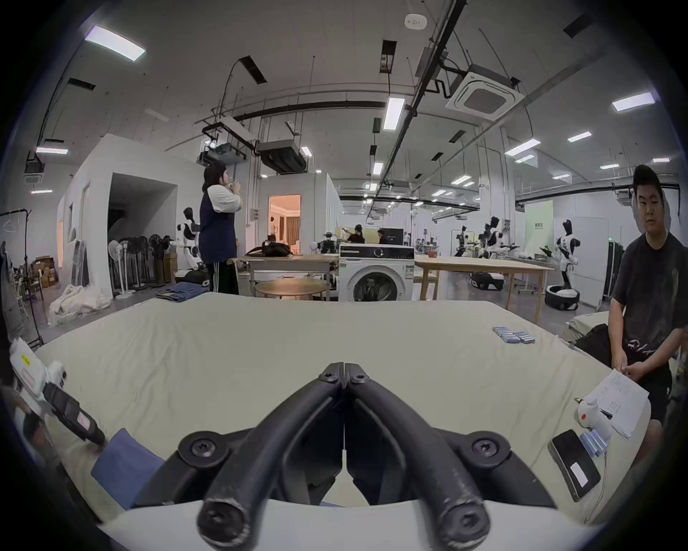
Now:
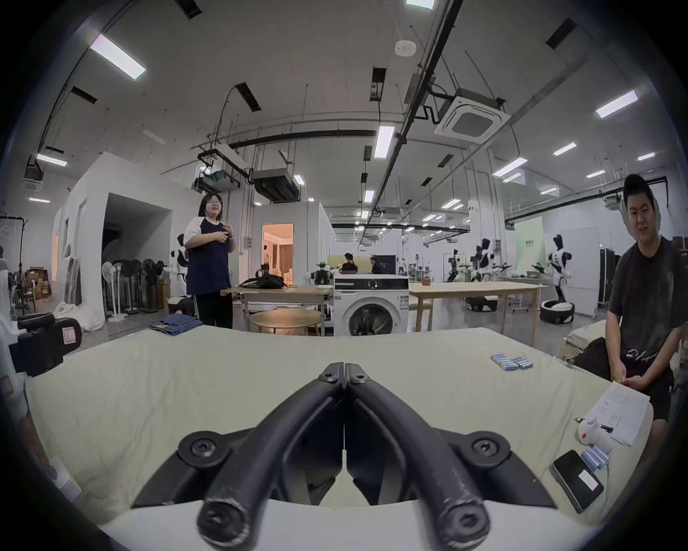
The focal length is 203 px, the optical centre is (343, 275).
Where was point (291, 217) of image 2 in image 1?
[298, 188]
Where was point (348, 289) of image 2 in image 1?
[353, 257]
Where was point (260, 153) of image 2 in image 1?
[266, 125]
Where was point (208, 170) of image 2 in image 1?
[213, 144]
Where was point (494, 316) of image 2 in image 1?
[499, 295]
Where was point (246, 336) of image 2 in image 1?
[252, 302]
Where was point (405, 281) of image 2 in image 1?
[411, 251]
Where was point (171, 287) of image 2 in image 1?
[178, 261]
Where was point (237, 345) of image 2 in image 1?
[243, 312]
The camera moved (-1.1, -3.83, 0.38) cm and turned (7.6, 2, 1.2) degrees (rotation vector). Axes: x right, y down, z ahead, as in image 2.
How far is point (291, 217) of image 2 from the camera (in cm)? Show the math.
In image 1: (298, 188)
Lens distortion: small
With the camera's turn undone = (298, 188) rotated by (-7.6, -2, -1.2) degrees = (291, 219)
Parallax in y = 219 - 217 = 2 px, too small to triangulate
Estimated depth ≈ 638.3 cm
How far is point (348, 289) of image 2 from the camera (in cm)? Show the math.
In image 1: (353, 257)
Lens distortion: small
With the camera's turn undone = (353, 257) rotated by (-7.6, -2, -1.2) degrees = (346, 284)
Parallax in y = 284 - 289 = -5 px, too small to triangulate
Estimated depth ≈ 152.3 cm
